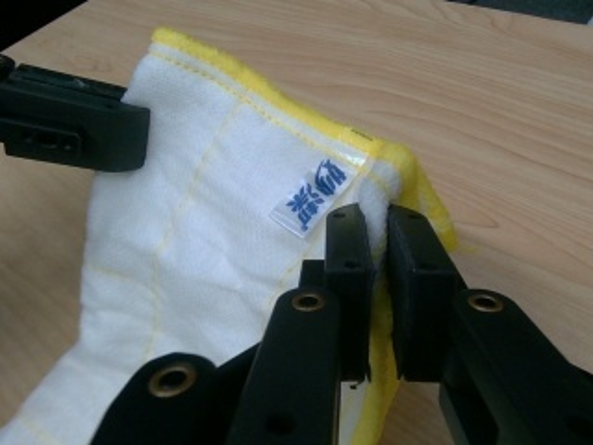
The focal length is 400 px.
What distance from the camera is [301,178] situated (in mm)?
105

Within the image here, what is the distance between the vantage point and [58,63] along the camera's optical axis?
0.405 meters

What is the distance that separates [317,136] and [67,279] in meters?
0.194

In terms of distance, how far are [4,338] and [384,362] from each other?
21.9 centimetres

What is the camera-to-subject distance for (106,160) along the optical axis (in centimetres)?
13.0

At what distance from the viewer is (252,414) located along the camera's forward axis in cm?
4.9

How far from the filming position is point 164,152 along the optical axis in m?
0.132

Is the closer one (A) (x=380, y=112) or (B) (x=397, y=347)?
(B) (x=397, y=347)

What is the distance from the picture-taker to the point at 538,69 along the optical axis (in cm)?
24.9

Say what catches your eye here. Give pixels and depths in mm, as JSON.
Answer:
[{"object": "small blue-printed label", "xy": [312, 197], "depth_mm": 101}, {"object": "towel", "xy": [219, 214], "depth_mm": 116}]

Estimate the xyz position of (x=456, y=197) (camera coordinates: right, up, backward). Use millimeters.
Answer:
(85, 13, -207)

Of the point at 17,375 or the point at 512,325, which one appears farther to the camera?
the point at 17,375

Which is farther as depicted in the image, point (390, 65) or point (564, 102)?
point (390, 65)

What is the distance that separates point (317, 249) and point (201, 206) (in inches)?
1.66

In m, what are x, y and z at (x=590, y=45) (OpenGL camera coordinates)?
(0.197, 0.119, -0.251)

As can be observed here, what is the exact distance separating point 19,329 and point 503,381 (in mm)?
248

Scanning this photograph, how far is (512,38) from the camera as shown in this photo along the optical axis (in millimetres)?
274

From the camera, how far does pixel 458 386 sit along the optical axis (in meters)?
0.070
